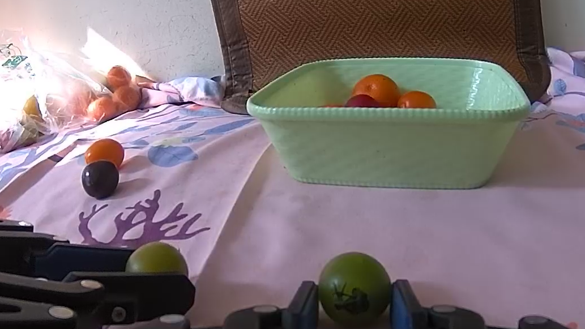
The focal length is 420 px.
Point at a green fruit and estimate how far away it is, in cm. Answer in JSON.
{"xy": [353, 284], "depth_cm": 14.2}
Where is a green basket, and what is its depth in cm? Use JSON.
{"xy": [451, 146], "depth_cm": 22.9}
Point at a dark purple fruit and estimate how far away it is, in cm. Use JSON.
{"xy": [101, 174], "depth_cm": 26.6}
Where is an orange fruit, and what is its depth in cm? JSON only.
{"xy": [381, 88], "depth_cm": 34.2}
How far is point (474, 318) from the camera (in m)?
0.09
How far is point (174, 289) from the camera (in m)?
0.15
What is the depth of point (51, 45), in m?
0.51
